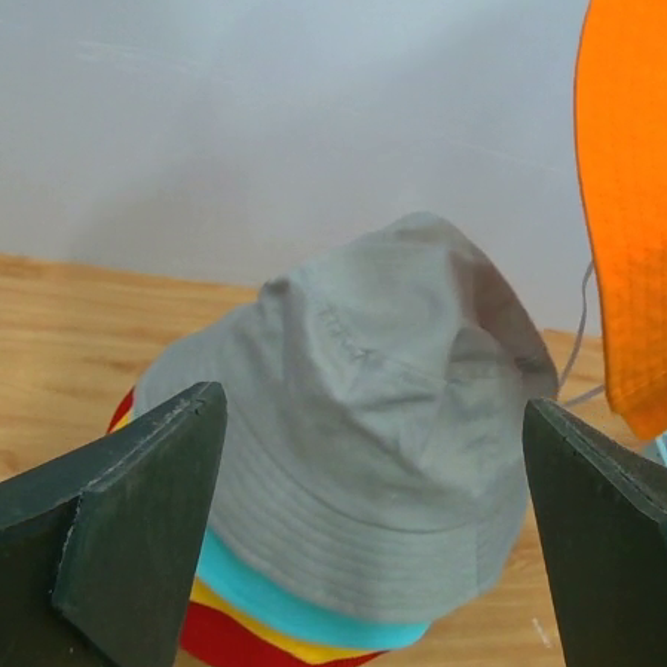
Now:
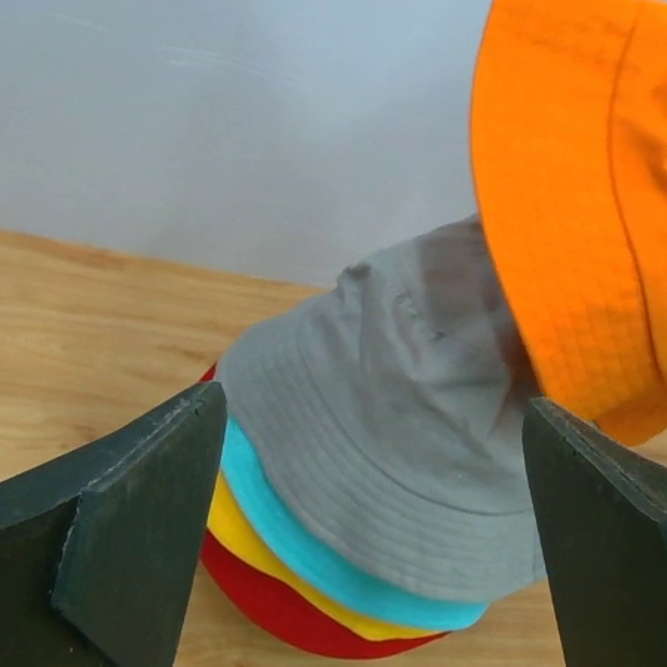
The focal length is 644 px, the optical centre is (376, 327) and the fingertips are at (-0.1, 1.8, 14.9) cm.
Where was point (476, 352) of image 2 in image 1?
[406, 368]
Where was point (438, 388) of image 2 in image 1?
[366, 408]
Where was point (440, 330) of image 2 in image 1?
[366, 347]
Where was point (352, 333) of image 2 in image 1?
[275, 352]
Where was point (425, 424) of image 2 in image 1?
[354, 445]
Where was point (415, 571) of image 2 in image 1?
[351, 594]
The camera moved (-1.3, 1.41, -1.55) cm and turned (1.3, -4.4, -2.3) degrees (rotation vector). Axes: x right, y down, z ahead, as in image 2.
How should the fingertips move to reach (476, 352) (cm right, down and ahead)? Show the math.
Same point in image 1: (406, 368)
Lens distortion: small
With the camera's turn undone = (406, 368) rotated by (-1.3, 4.4, 2.3) degrees = (454, 385)
Parallax in y = 385 - 352 = 33 px
Pixels from centre = 385 - 327 = 58 px
Depth = (focal length * move down - pixels from centre * move ahead) / parallax = (644 * 1.41 - 58 * (-1.55)) / 33 = (908.04 - (-89.9)) / 33 = 997.94 / 33 = 30.2 cm
Right of the camera = (x - centre x) * depth / focal length = (476 - 376) * 30.2 / 644 = 4.7 cm
Down from the camera = (y - centre y) * depth / focal length = (352 - 327) * 30.2 / 644 = 1.2 cm
Offset = (right, down, depth) - fingertips = (4.7, 1.2, 30.2) - (-0.1, 1.8, 14.9) = (4.8, -0.6, 15.3) cm
Between the fingers? no
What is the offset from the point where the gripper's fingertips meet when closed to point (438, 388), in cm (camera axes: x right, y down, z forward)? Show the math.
Same point in image 1: (366, 408)
Lens distortion: small
With the camera's turn undone = (366, 408) rotated by (-1.3, 4.4, 2.3) degrees = (412, 424)
Parallax in y = 424 - 388 = 36 px
Pixels from centre = 424 - 327 = 97 px
Depth = (focal length * move down - pixels from centre * move ahead) / parallax = (644 * 1.41 - 97 * (-1.55)) / 36 = (908.04 - (-150.35)) / 36 = 1058.39 / 36 = 29.4 cm
Right of the camera = (x - centre x) * depth / focal length = (438 - 376) * 29.4 / 644 = 2.8 cm
Down from the camera = (y - centre y) * depth / focal length = (388 - 327) * 29.4 / 644 = 2.8 cm
Offset = (right, down, depth) - fingertips = (2.8, 2.8, 29.4) - (-0.1, 1.8, 14.9) = (2.9, 1.0, 14.5) cm
Between the fingers? no
